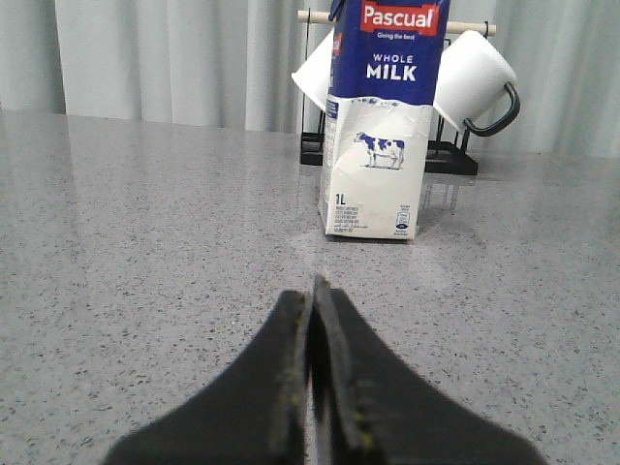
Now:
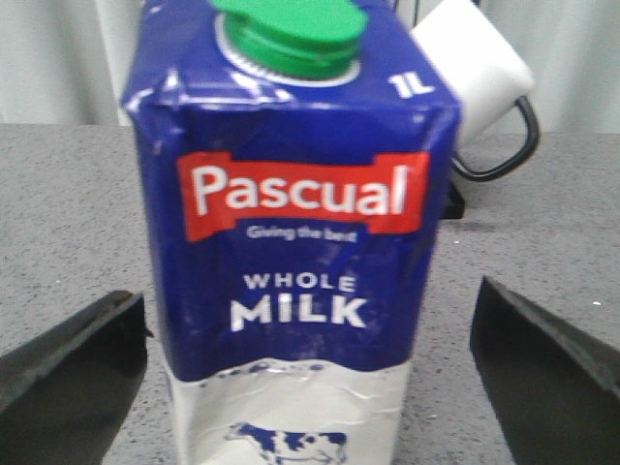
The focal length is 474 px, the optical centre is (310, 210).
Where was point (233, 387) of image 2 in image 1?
[361, 110]
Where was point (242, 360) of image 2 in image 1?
[367, 94]
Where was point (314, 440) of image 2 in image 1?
[390, 144]
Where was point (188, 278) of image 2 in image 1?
[355, 50]
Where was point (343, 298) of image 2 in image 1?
[408, 66]
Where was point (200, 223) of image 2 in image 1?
[364, 25]
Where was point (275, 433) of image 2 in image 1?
[375, 139]
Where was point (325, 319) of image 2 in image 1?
[400, 78]
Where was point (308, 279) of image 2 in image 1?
[395, 58]
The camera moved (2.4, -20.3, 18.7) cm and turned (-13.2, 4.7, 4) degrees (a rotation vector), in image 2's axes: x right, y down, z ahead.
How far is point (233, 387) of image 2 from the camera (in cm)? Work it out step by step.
In image 1: (361, 110)
Lens distortion: small
With the camera's turn undone = (361, 110) rotated by (13.2, -4.7, -4) degrees = (313, -14)
Disparity in y = -14 - 387 = -401 px
Pixels from centre = -14 - 210 = -224 px
Depth = (focal length × move down - pixels from centre × move ahead) / disparity = (474 × (-20.3) - (-224) × 18.7) / (-401) = (-9622.2 - (-4188.8)) / (-401) = -5433.4 / (-401) = 13.5 cm
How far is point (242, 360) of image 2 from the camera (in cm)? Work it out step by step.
In image 1: (367, 94)
Lens distortion: small
With the camera's turn undone = (367, 94) rotated by (13.2, -4.7, -4) degrees = (318, -33)
Disparity in y = -33 - 360 = -393 px
Pixels from centre = -33 - 210 = -243 px
Depth = (focal length × move down - pixels from centre × move ahead) / disparity = (474 × (-20.3) - (-243) × 18.7) / (-393) = (-9622.2 - (-4544.1)) / (-393) = -5078.1 / (-393) = 12.9 cm
